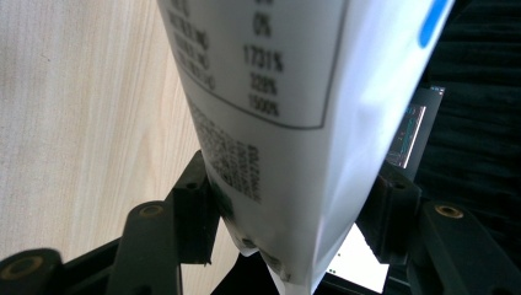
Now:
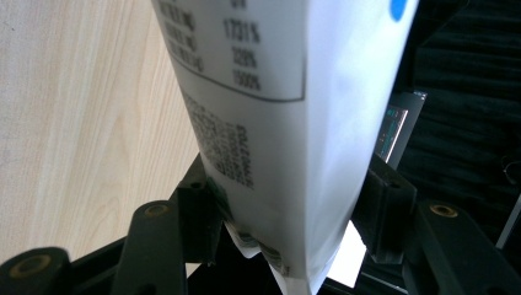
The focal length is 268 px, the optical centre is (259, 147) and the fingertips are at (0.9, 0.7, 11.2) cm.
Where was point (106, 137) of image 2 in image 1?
[133, 155]
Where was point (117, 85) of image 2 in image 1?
[142, 104]
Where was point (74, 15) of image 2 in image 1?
[101, 41]
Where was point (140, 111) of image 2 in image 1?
[164, 127]
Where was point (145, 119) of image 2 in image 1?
[169, 135]
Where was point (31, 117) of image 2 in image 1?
[66, 141]
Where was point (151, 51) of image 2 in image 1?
[172, 68]
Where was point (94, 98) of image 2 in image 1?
[121, 119]
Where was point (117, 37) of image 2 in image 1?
[140, 58]
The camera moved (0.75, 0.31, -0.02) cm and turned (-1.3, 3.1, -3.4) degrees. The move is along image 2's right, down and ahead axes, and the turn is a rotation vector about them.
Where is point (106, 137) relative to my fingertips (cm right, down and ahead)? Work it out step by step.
In image 1: (133, 155)
Lens distortion: small
Without the rotation = (133, 155) rotated by (1.3, -3.1, 3.4) degrees = (115, 141)
Shift in x = 115 - 106 = 9 px, too small to triangulate
Estimated depth ~ 20.5 cm
Right of the camera ~ -11.9 cm
Down from the camera ~ -0.8 cm
From the fingertips = (right, down, depth) - fingertips = (-11.9, -0.8, 20.5) - (0.9, 0.7, 11.2) = (-12.8, -1.5, 9.3) cm
If I closed now, would that point be between the fingertips? no
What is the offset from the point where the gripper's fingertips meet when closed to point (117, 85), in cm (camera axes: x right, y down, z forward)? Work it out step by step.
In image 1: (142, 104)
Lens distortion: small
Without the rotation = (142, 104) rotated by (1.3, -3.1, 3.4) degrees = (127, 89)
Shift in x = 127 - 117 = 10 px
Pixels from centre = 127 - 259 = -132 px
Depth = (focal length * move right - pixels from centre * move ahead) / shift = (268 * 0.75 - (-132) * (-0.02)) / 10 = (201 - 2.64) / 10 = 198.36 / 10 = 19.8 cm
Right of the camera = (x - centre x) * depth / focal length = (117 - 259) * 19.8 / 268 = -10.5 cm
Down from the camera = (y - centre y) * depth / focal length = (85 - 147) * 19.8 / 268 = -4.6 cm
From the fingertips = (right, down, depth) - fingertips = (-10.5, -4.6, 19.8) - (0.9, 0.7, 11.2) = (-11.4, -5.3, 8.6) cm
If I closed now, would that point be between the fingertips? no
